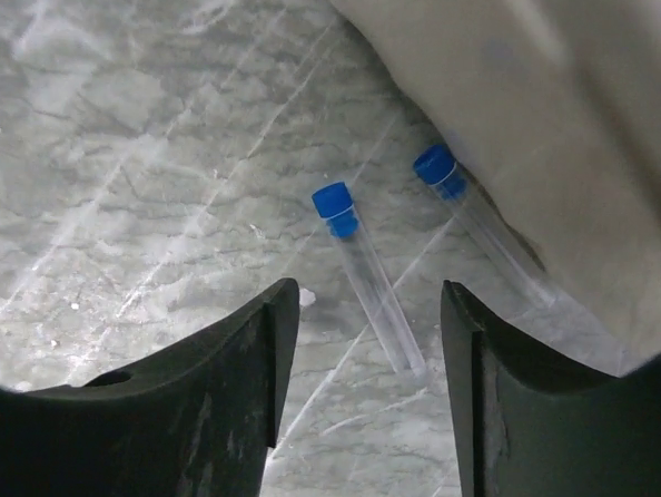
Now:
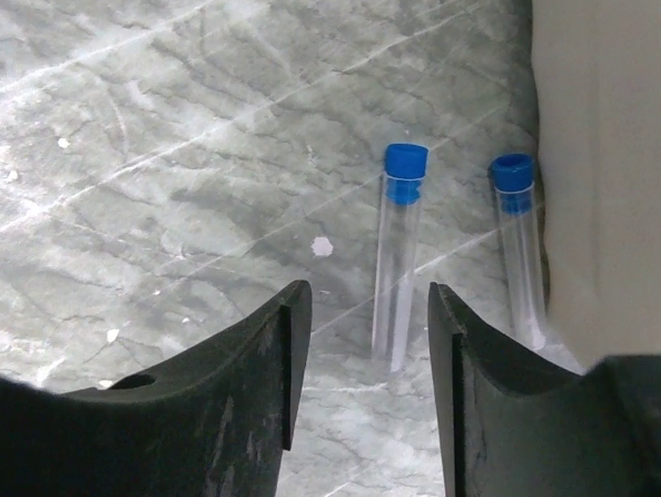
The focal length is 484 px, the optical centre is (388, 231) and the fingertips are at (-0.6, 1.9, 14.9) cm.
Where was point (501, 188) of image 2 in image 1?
[430, 182]
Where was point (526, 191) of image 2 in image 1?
[452, 173]
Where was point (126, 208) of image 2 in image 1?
[140, 333]
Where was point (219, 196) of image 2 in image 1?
[203, 294]
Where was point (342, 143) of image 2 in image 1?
[276, 210]
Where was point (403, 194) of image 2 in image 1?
[344, 227]
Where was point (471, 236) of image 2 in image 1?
[433, 232]
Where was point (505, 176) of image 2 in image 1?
[426, 171]
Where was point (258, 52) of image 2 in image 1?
[177, 176]
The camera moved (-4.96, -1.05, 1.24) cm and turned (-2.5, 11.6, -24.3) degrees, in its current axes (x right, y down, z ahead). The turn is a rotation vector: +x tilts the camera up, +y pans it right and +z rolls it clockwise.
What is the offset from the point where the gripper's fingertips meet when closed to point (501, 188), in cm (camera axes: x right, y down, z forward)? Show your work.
Same point in image 1: (430, 182)
Lens distortion: small
With the camera's turn undone = (430, 182) rotated by (2.5, -11.6, 24.3) degrees = (356, 162)
Disparity in x = 356 - 501 = -145 px
Pixels from centre = 356 - 388 = -32 px
Depth = (focal length × move right - pixels from centre × move ahead) / disparity = (484 × (-4.96) - (-32) × 1.24) / (-145) = (-2400.64 - (-39.68)) / (-145) = -2360.96 / (-145) = 16.3 cm
Right of the camera = (x - centre x) × depth / focal length = (501 - 388) × 16.3 / 484 = 3.8 cm
Down from the camera = (y - centre y) × depth / focal length = (188 - 231) × 16.3 / 484 = -1.4 cm
Offset = (right, down, depth) - fingertips = (3.8, -1.4, 16.3) - (-0.6, 1.9, 14.9) = (4.4, -3.3, 1.4) cm
Between the fingers? no
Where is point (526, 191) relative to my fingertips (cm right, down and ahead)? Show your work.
Same point in image 1: (452, 173)
Lens distortion: small
With the camera's turn undone = (452, 173) rotated by (2.5, -11.6, 24.3) degrees = (379, 164)
Disparity in x = 379 - 526 = -147 px
Pixels from centre = 379 - 388 = -9 px
Depth = (focal length × move right - pixels from centre × move ahead) / disparity = (484 × (-4.96) - (-9) × 1.24) / (-147) = (-2400.64 - (-11.16)) / (-147) = -2389.48 / (-147) = 16.3 cm
Right of the camera = (x - centre x) × depth / focal length = (526 - 388) × 16.3 / 484 = 4.6 cm
Down from the camera = (y - centre y) × depth / focal length = (191 - 231) × 16.3 / 484 = -1.3 cm
Offset = (right, down, depth) - fingertips = (4.6, -1.3, 16.3) - (-0.6, 1.9, 14.9) = (5.2, -3.2, 1.4) cm
Between the fingers? no
